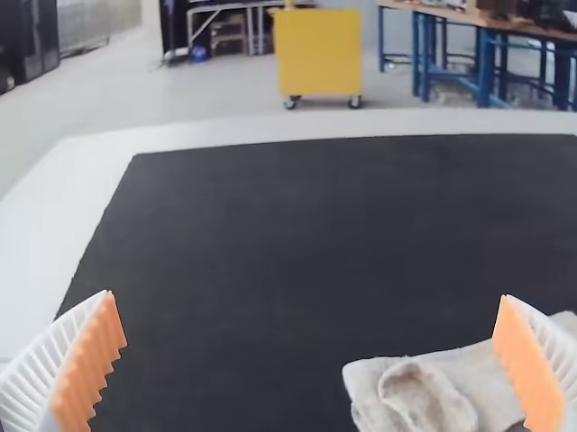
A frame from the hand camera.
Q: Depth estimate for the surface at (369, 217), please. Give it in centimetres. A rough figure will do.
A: About 61 cm
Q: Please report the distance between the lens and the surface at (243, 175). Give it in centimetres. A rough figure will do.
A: About 74 cm
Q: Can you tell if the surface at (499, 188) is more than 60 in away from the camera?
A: No
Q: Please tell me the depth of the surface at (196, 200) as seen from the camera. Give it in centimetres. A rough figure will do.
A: About 66 cm
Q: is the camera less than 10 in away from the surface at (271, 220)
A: No
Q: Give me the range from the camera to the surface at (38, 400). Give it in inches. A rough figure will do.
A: About 3 in
